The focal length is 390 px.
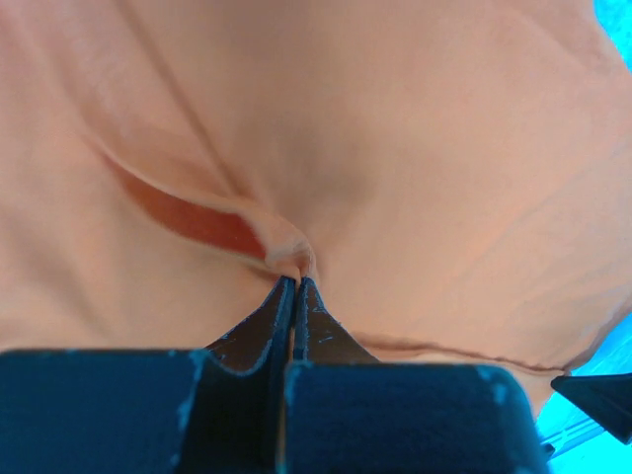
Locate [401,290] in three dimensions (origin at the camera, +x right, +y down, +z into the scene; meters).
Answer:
(0.052, 0.031, 0.231)

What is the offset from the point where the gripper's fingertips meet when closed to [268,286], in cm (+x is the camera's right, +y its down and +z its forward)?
(-1.6, 0.5, 3.2)

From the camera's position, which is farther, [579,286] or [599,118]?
[579,286]

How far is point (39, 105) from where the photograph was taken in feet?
0.38

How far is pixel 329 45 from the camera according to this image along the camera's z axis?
0.459 feet

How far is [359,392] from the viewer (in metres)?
0.03

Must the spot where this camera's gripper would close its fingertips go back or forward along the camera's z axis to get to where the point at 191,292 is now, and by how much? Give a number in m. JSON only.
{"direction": "forward", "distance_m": 0.022}

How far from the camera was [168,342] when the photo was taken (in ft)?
0.59

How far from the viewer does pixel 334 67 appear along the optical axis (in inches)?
5.72

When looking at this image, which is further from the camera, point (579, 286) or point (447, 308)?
point (579, 286)

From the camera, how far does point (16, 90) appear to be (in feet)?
0.36

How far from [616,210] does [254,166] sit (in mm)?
291

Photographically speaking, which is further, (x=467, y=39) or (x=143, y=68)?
(x=467, y=39)

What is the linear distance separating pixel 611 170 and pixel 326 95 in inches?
8.95

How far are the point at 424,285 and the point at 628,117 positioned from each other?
16.4 cm

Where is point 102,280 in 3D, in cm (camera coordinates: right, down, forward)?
(-8.4, 1.6, 15.1)

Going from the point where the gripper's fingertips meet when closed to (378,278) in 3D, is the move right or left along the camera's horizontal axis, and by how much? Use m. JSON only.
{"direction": "right", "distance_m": 0.042}

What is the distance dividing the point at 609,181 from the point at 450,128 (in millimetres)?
166

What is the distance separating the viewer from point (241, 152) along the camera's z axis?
0.492 ft

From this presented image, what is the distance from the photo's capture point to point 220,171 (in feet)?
0.49

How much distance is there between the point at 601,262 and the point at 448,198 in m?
0.22

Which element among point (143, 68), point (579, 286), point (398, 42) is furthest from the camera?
point (579, 286)

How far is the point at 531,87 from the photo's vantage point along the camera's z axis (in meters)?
0.19

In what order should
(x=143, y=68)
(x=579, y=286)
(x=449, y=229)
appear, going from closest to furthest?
(x=143, y=68) < (x=449, y=229) < (x=579, y=286)

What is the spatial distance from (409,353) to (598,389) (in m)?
0.26

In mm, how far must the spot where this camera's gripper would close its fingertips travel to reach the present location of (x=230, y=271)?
39

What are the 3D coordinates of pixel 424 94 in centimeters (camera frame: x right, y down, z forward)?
(4.8, -6.3, 16.7)
